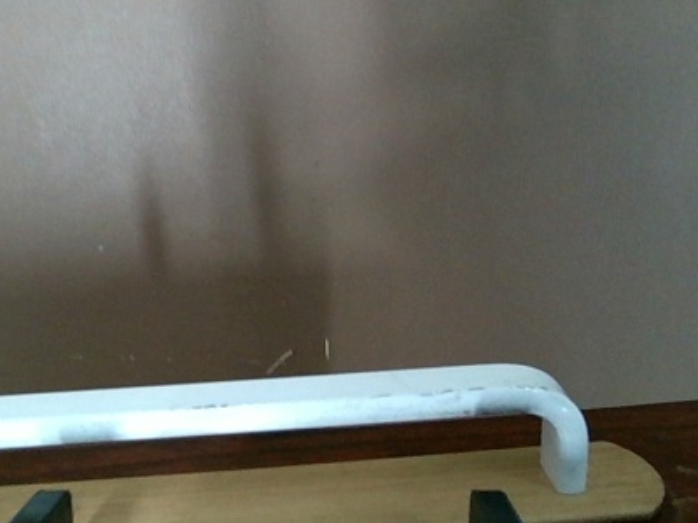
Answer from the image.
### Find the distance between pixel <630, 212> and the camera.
30.9 cm

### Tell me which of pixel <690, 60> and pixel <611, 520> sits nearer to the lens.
pixel <611, 520>

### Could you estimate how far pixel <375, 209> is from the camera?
29.6 cm

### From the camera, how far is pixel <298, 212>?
29.3 cm

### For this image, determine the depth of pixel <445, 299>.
31.5 cm

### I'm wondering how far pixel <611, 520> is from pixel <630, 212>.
17.5 cm

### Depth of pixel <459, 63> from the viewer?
27.8 cm

